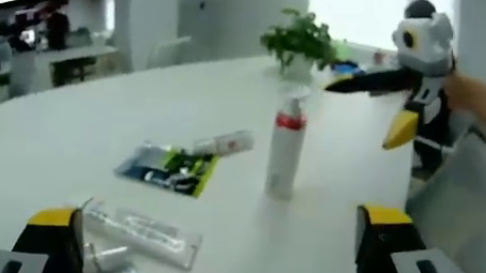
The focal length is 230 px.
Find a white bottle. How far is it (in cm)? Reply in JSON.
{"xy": [290, 120], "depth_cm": 28.5}
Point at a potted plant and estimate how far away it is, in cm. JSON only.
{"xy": [300, 43], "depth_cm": 97.0}
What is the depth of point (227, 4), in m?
3.029
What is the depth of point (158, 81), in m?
0.960
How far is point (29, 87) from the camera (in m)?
1.452
